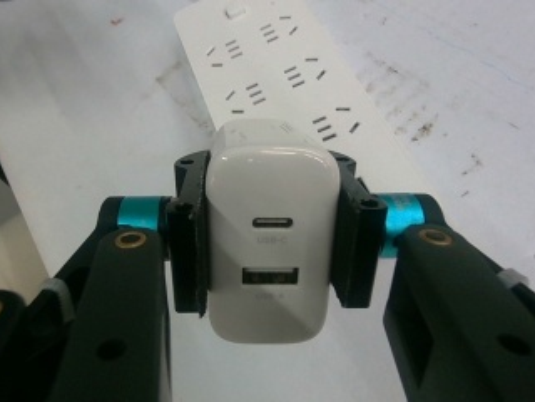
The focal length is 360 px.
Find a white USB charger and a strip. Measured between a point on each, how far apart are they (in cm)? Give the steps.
White USB charger: pixel (270, 230), depth ≈ 9.6 cm
Strip: pixel (280, 66), depth ≈ 21.6 cm
Gap across the image ≈ 9.0 cm
Depth gap = 21.6 - 9.6 = 12.0 cm
Straight-line distance = √(gap across the image² + depth gap²) = √(9.0² + 12.0²) = 15.0 cm
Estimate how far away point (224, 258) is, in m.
0.099
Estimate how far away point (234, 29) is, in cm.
23.8
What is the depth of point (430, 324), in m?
0.064
